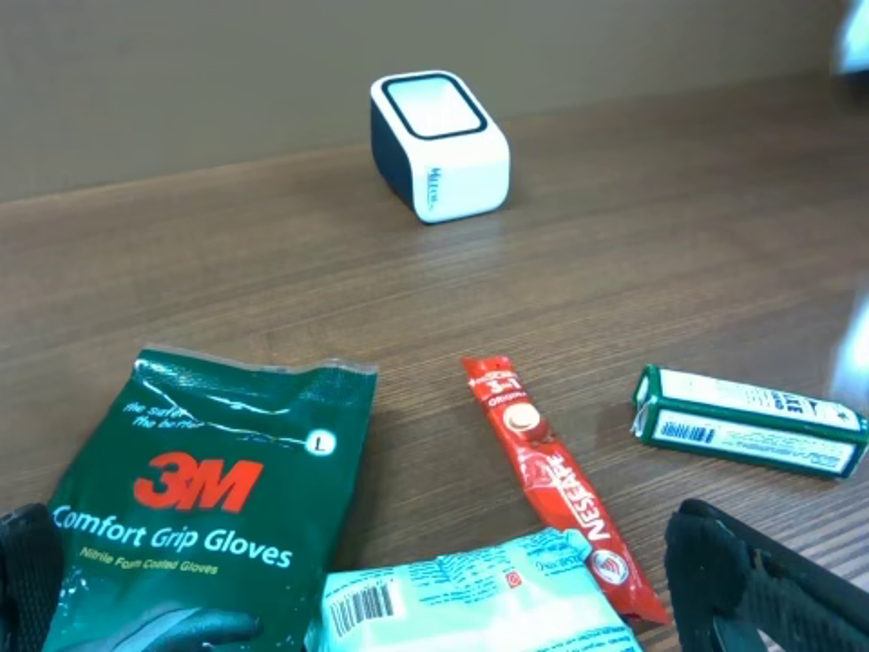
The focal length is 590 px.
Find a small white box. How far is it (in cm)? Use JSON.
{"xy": [440, 145], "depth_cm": 46.2}
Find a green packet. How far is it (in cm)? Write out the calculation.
Location: (198, 506)
Edges: (53, 496), (342, 516)
Size in the image = √((342 - 53)² + (516 - 496)²) = 290 px
Physical size ≈ 13.2 cm
Depth = focal length × physical size / size in the image = 590 × 13.2 / 290 = 26.9 cm
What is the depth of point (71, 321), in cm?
39.3
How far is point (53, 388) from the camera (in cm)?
34.2
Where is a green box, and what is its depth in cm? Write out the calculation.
Location: (714, 417)
Edges: (743, 461), (757, 388)
Size in the image = √((757 - 743)² + (461 - 388)²) = 74 px
Physical size ≈ 3.6 cm
Depth = focal length × physical size / size in the image = 590 × 3.6 / 74 = 28.7 cm
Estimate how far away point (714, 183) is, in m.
0.538
